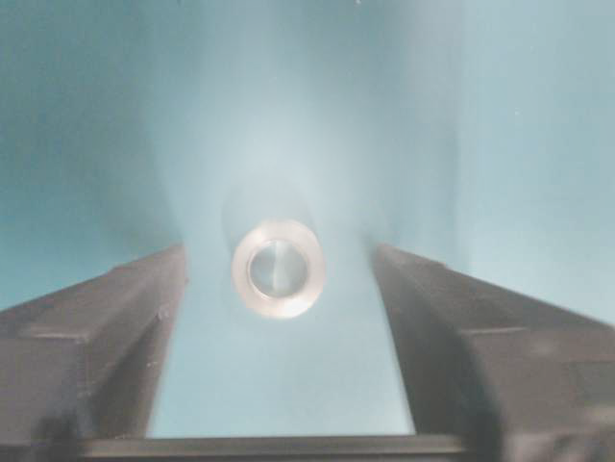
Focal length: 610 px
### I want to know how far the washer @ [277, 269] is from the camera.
roughly 6.4 inches

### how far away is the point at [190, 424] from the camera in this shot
roughly 6.7 inches

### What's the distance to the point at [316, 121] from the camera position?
roughly 6.2 inches

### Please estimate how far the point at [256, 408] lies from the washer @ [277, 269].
roughly 1.6 inches

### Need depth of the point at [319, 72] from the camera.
roughly 6.1 inches

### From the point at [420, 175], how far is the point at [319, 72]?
roughly 1.5 inches

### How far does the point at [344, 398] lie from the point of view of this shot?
roughly 6.7 inches

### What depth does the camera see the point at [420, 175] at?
roughly 6.3 inches

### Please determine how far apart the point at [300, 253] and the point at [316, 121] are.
roughly 1.4 inches

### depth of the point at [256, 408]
roughly 6.6 inches

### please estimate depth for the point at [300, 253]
roughly 6.4 inches

